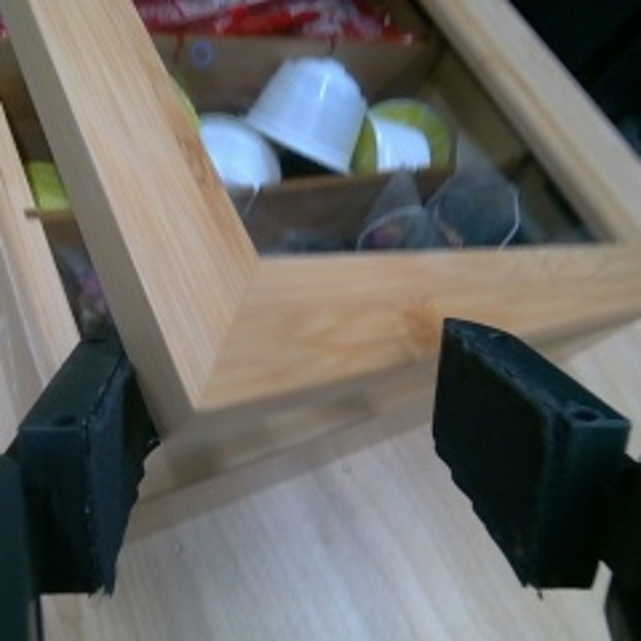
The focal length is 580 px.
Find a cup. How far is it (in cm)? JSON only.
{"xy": [308, 113], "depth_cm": 22.1}
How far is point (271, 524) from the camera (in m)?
0.21
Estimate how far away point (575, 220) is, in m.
0.23
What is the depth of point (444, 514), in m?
0.24
